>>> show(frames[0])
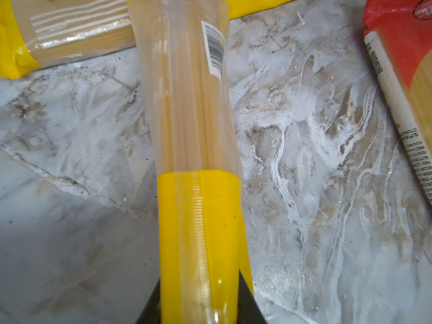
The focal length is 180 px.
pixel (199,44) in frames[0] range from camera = 97 millimeters
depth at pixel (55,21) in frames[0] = 144 millimeters
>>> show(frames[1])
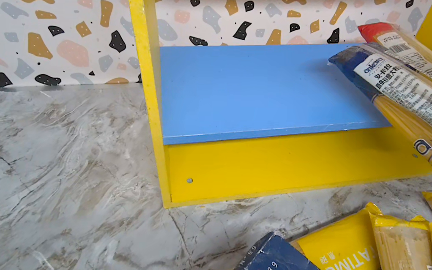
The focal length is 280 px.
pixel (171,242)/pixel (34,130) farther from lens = pixel (34,130)
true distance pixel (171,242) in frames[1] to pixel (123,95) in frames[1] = 333 millimeters
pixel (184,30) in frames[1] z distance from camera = 624 millimeters
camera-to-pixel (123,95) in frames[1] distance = 620 millimeters
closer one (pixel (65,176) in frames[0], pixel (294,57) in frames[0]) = pixel (65,176) in frames[0]
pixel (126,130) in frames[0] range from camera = 156 millimeters
